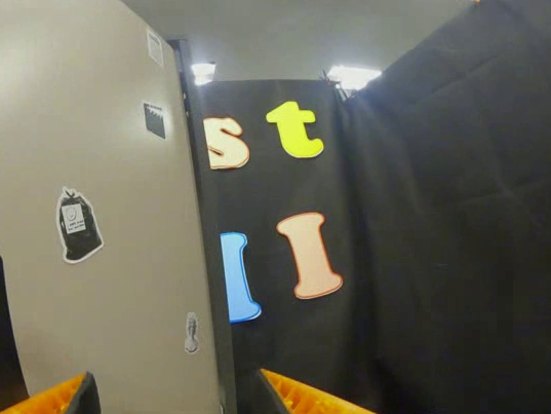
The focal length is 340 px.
### The point at <257, 116> — depth?
The point at <257, 116> sits about 48.8 in away.

### Tell me the distance from the camera to the point at <240, 120>.
47.7 in from the camera.

### What's the z-distance of the point at <351, 302> from the camera?
Looks like 41.2 in.

### Nearer to camera: the point at <283, 323>, or the point at <351, 138>?
The point at <283, 323>, it seems.

### What's the distance from my viewpoint to the point at <358, 305>?
I'd say 41.3 in.

